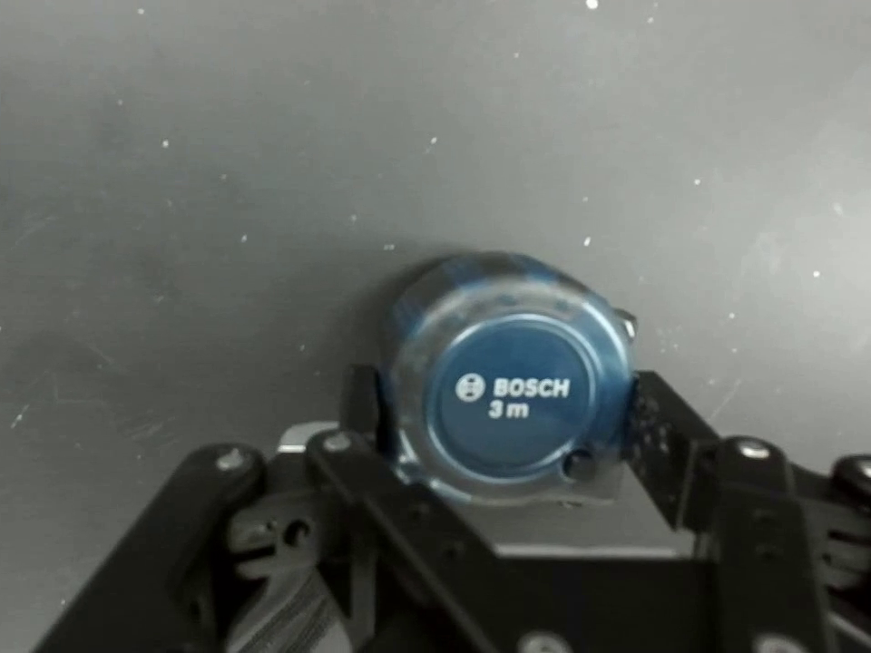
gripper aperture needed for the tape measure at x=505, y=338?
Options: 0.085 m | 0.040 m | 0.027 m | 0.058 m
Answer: 0.058 m
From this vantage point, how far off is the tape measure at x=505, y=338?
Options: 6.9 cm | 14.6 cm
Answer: 14.6 cm
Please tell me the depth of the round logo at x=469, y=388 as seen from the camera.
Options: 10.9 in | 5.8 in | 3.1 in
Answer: 5.8 in
